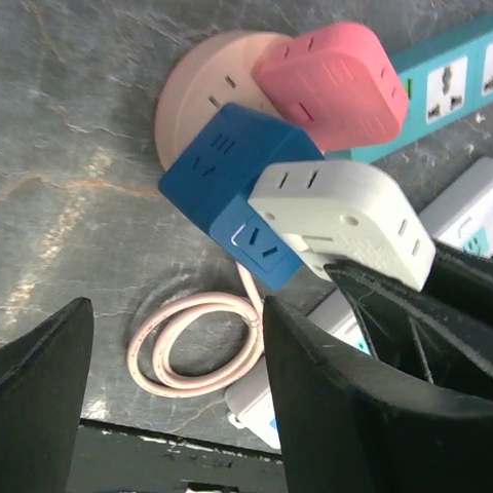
Input: Which way should the camera pan to push the white plug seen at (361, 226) further from the centre of the view, right or left?
Options: left | right
Output: left
Input: Switching sharp focus from the teal power strip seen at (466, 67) to the white plug, should the focus distance move farther or nearer?
Options: farther | nearer
Output: nearer
Input: Which way should the camera pan to push the white plug further from the centre of the view, left or right?
Options: left | right
Output: left
Input: A vertical line starts at the photo's centre and slides sideways. To cross the teal power strip before reaching a side edge, which way should it slide, right or left?
Options: right | left
Output: right
Input: If an ultrasonic sensor beside the lens pinged both, which echo would return first: the white plug or the teal power strip?
Options: the white plug | the teal power strip
Output: the white plug
